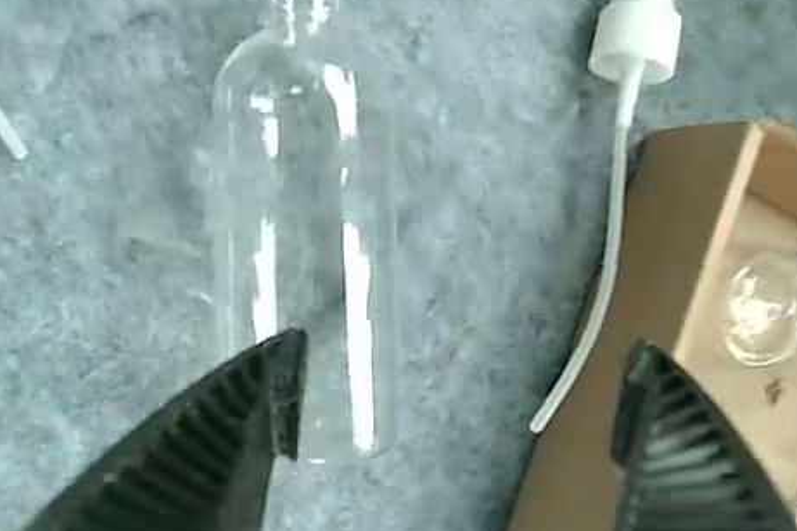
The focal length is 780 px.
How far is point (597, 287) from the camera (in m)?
0.226
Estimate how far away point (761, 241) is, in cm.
25.6
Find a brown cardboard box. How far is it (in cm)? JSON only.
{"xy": [720, 192], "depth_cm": 20.0}
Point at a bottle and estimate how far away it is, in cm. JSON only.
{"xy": [305, 156], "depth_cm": 19.8}
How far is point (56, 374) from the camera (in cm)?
17.9
